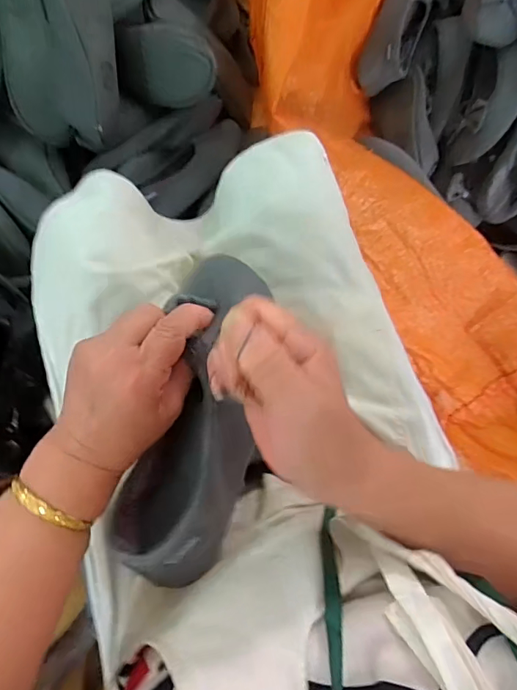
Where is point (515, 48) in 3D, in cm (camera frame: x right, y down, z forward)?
(40.6, -47.1, 75.3)

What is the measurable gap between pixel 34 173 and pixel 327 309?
20.45 inches

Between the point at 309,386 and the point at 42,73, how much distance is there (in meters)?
0.60

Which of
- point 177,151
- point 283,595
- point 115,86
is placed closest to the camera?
point 283,595

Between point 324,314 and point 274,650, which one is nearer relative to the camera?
point 274,650

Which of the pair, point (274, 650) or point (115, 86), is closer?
point (274, 650)

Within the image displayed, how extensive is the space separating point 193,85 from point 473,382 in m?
0.62

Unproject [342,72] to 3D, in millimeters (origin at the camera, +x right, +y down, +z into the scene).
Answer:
(141, -464, 794)

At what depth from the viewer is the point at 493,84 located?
76.0 cm

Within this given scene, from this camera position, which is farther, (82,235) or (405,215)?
(405,215)

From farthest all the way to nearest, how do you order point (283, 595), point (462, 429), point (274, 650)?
1. point (462, 429)
2. point (283, 595)
3. point (274, 650)

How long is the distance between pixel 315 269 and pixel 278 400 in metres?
0.21

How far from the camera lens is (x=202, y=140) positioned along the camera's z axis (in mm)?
707

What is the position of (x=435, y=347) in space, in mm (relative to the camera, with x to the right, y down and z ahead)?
(275, 3, 746)

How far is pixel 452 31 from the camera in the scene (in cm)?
80.0

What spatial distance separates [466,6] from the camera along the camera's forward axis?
76.5 cm

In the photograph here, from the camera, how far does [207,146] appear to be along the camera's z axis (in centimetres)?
71.0

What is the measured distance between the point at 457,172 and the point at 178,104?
46.6 cm

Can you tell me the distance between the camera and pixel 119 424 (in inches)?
11.15

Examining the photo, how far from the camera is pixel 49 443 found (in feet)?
1.00

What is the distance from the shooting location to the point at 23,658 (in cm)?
27.0

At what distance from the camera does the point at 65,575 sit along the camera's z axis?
0.30m

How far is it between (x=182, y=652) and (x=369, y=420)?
9.17 inches
